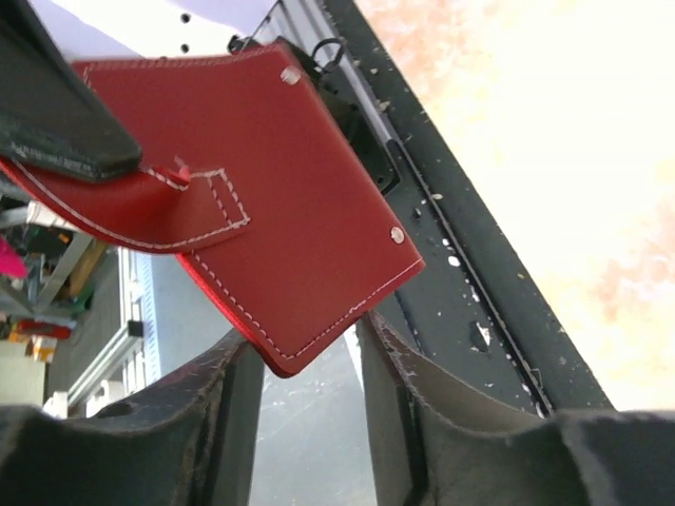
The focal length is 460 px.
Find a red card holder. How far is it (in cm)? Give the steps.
Position in the image: (248, 197)
Edge pixels: (97, 61), (355, 322)
Span in pixels = sqrt((355 - 97)^2 + (322 - 61)^2) = 367 px
Real span: about 9.5 cm
Distance = focal length * real span / span in pixels = 460 * 9.5 / 367 = 11.9 cm
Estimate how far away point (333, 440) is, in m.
0.399
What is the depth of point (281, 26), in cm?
63.6
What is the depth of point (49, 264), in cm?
319.4
